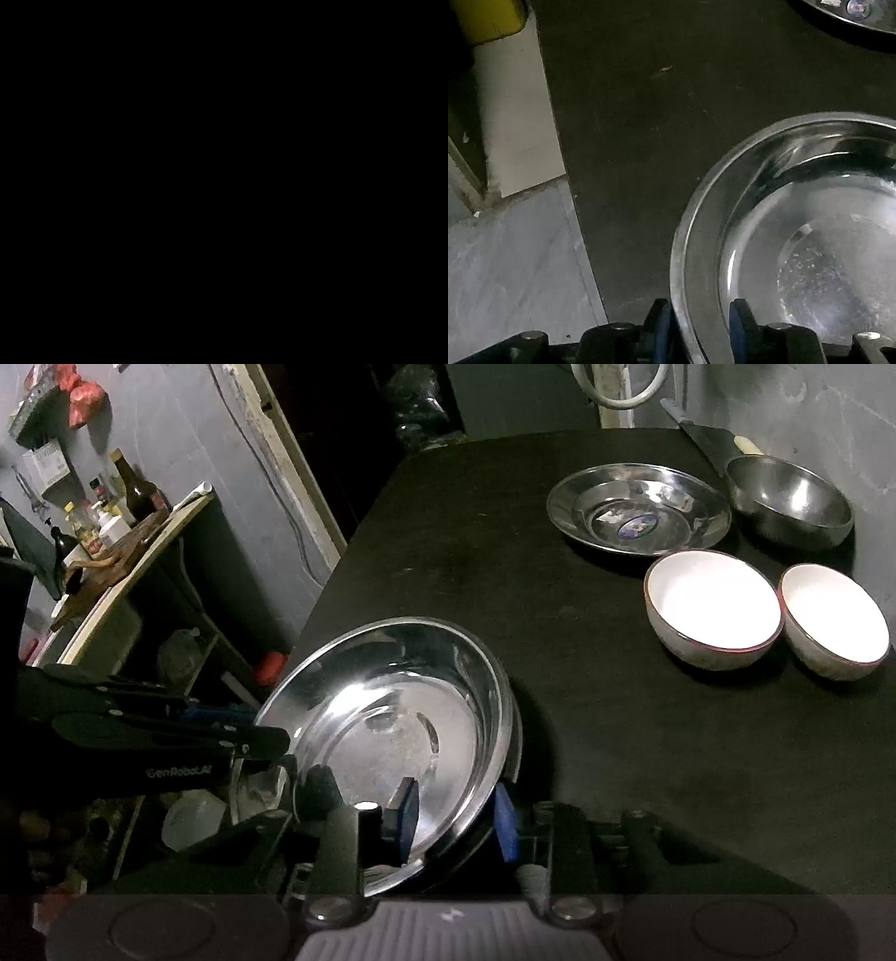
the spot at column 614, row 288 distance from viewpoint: 19.9 cm
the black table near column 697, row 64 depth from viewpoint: 29.1 cm
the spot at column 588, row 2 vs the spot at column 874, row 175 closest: The spot at column 874, row 175
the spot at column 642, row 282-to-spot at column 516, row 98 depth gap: 117.1 cm
